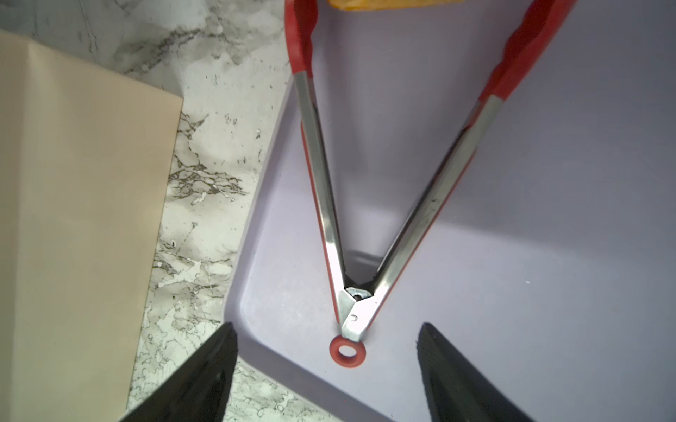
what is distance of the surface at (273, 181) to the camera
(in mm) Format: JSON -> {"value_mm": 157}
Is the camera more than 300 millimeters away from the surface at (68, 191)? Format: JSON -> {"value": false}
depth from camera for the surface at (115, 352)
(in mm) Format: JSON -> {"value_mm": 193}
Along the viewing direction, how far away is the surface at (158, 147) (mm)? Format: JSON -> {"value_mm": 165}
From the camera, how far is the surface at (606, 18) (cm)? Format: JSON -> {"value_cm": 11.2}
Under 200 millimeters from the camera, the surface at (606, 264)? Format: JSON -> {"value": true}
